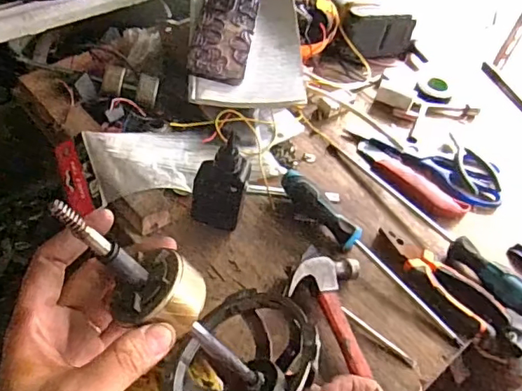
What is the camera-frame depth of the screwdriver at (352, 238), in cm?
58.2
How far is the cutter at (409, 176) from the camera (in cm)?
67.3
